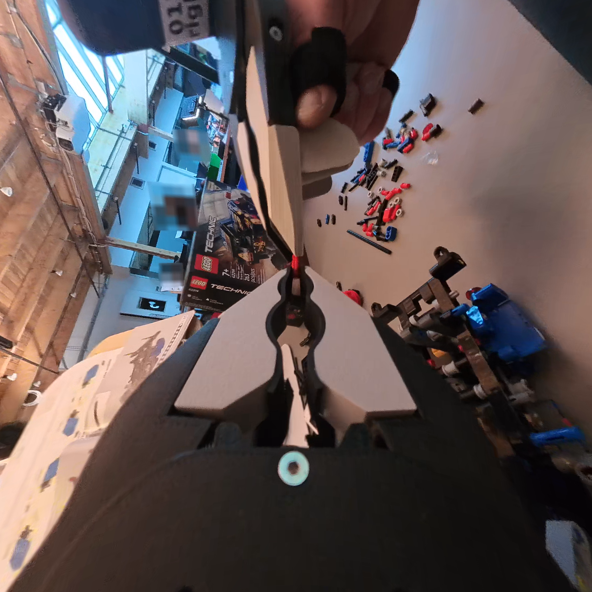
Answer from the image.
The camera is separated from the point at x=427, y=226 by 0.235 m.
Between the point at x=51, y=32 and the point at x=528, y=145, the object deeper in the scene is the point at x=51, y=32.
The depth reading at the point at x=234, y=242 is 0.383 m.
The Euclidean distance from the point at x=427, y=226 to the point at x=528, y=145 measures 0.083 m.
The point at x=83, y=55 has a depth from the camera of 4.420 m.
